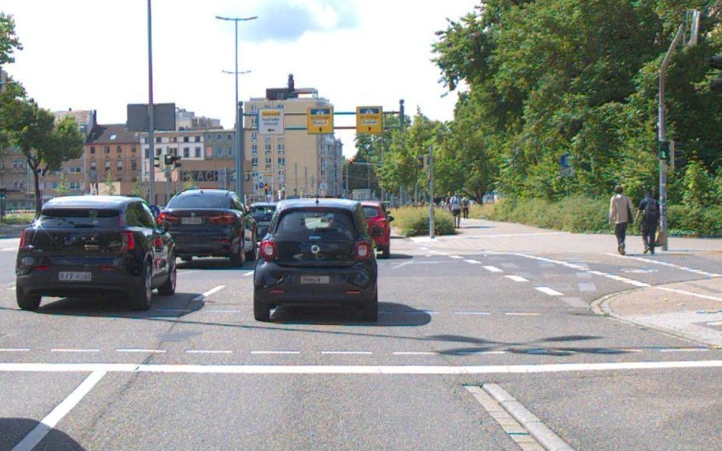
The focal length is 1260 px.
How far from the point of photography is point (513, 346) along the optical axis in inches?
536

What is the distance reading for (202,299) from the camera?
1914cm

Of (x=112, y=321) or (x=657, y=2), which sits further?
(x=657, y=2)

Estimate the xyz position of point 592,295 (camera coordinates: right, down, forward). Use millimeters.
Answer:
(3804, 1095, 20893)

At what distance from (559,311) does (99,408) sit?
33.8 feet

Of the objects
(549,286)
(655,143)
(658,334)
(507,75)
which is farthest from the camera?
(507,75)

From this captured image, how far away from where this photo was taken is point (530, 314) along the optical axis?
17758 millimetres

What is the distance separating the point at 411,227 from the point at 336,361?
1596 inches

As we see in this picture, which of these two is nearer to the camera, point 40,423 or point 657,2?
point 40,423

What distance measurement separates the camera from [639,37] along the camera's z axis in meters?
51.0

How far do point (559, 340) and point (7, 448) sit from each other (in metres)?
7.93

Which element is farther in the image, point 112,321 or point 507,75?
point 507,75

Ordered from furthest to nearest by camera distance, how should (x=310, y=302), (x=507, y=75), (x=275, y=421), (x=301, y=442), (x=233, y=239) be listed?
(x=507, y=75) > (x=233, y=239) > (x=310, y=302) > (x=275, y=421) > (x=301, y=442)

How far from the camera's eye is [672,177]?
149ft

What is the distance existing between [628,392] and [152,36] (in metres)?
36.9

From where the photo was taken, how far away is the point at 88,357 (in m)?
12.3

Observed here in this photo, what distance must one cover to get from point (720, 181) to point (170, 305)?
104ft

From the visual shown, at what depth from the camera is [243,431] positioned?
8524 mm

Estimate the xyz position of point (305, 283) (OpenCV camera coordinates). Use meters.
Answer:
(-0.71, 0.70, 15.97)

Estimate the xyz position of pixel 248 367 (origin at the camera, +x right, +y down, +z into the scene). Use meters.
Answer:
(-1.04, 1.26, 11.66)

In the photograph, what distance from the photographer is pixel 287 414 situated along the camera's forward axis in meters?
9.13

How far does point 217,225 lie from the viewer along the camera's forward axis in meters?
27.5

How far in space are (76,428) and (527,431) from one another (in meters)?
3.07
